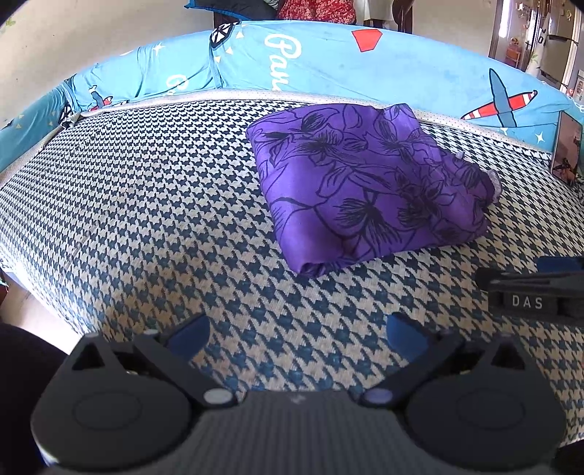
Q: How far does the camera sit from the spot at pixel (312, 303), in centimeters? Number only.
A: 23.8
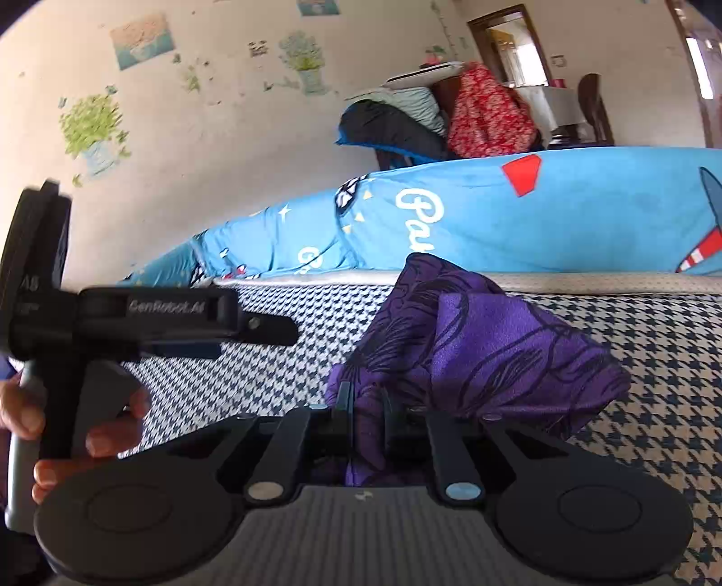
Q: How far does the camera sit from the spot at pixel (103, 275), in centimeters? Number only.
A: 119.9
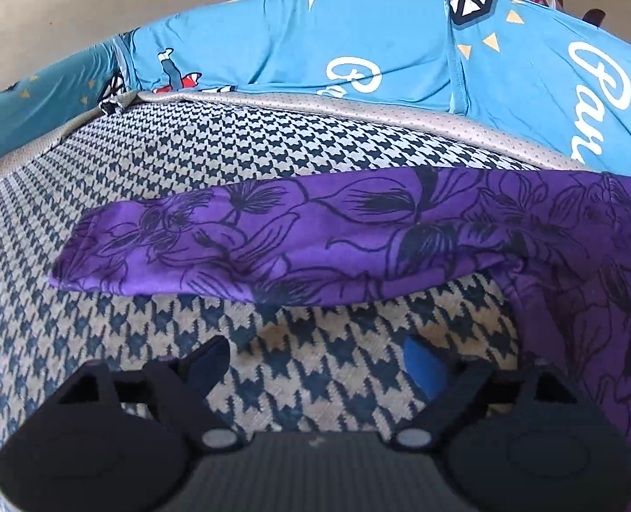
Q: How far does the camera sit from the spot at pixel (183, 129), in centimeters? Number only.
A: 37.0
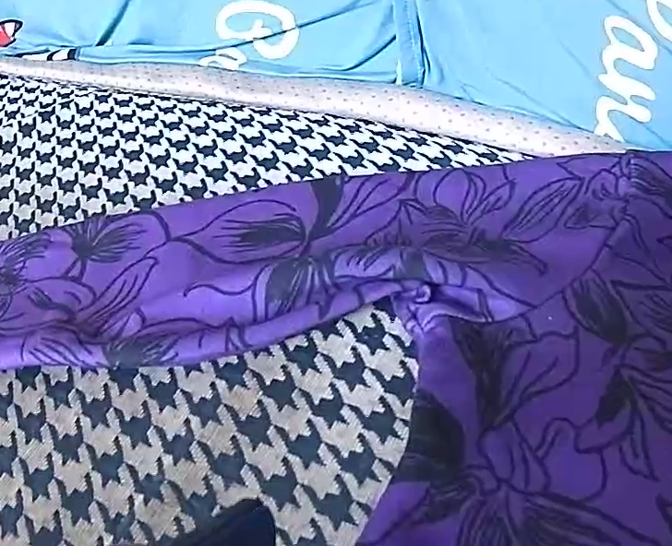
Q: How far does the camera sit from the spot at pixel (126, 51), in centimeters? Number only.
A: 57.4
